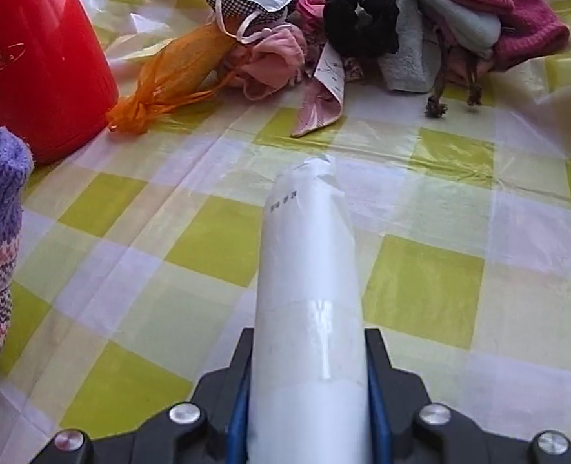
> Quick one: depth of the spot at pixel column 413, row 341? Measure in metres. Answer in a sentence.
From where the picture was taken, the spot at pixel column 413, row 341 is about 0.166m away.
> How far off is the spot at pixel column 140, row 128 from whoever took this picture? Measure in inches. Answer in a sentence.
The estimated depth of the spot at pixel column 140, row 128 from the camera is 12.5in.
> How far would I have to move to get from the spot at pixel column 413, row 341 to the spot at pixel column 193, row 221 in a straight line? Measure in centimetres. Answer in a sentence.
A straight line from the spot at pixel column 413, row 341 to the spot at pixel column 193, row 221 would be 14.5cm long.
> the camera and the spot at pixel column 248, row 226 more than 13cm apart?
Yes
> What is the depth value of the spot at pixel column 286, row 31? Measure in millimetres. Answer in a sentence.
From where the picture was taken, the spot at pixel column 286, row 31 is about 294mm away.
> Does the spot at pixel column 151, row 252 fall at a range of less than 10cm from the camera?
No
